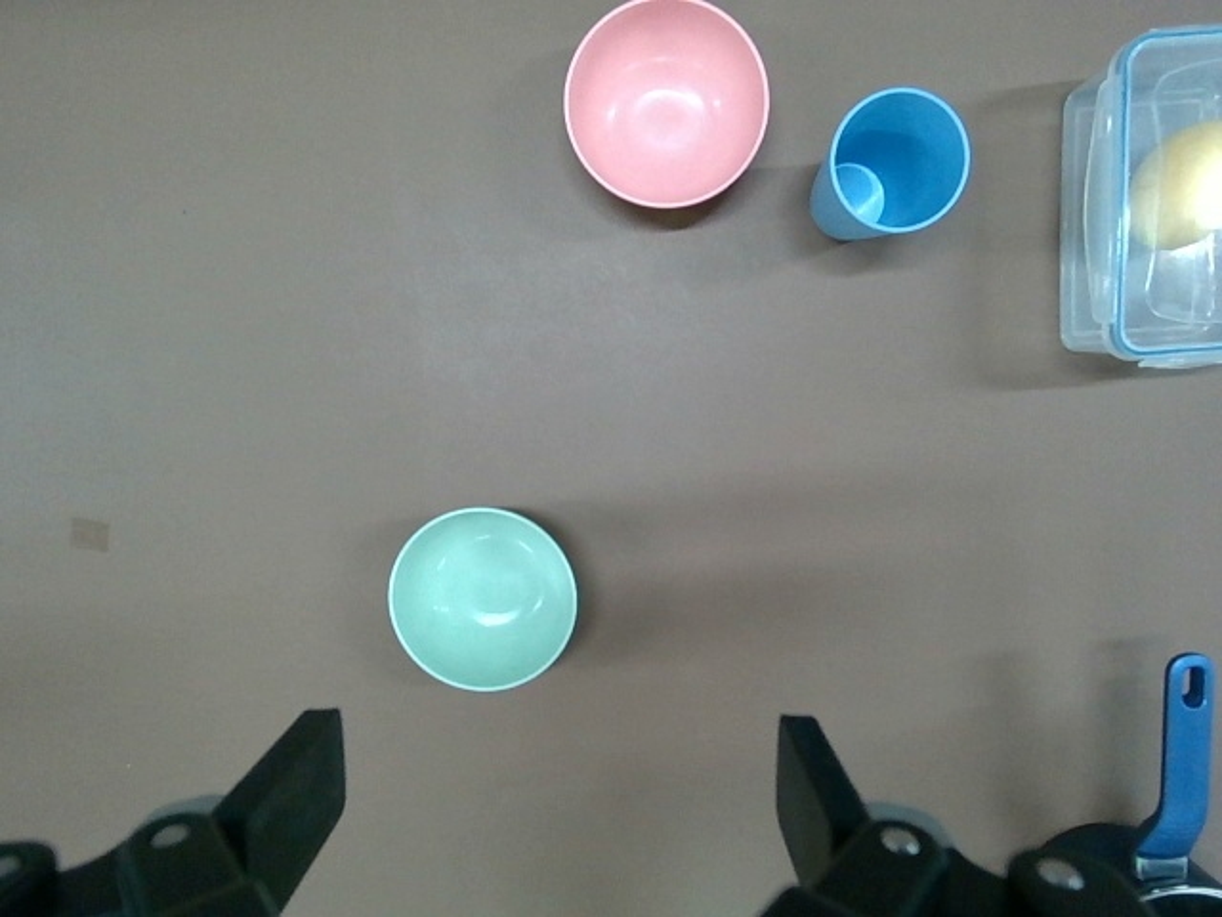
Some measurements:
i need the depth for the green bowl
574mm.
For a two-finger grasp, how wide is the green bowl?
136mm.
